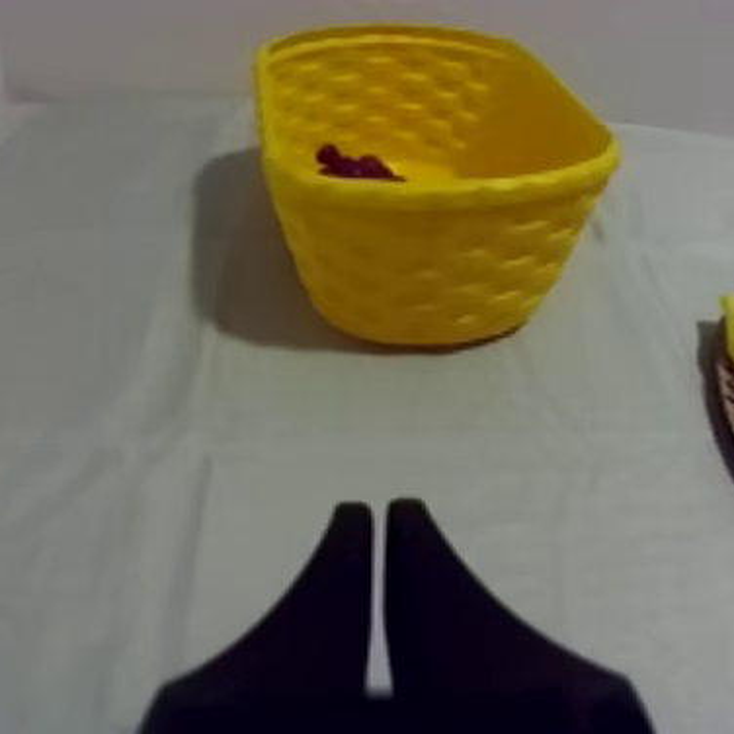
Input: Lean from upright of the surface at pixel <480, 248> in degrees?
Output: ~7 degrees
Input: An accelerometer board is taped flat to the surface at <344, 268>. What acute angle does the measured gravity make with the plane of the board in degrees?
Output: ~10 degrees
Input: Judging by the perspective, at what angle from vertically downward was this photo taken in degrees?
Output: ~46 degrees
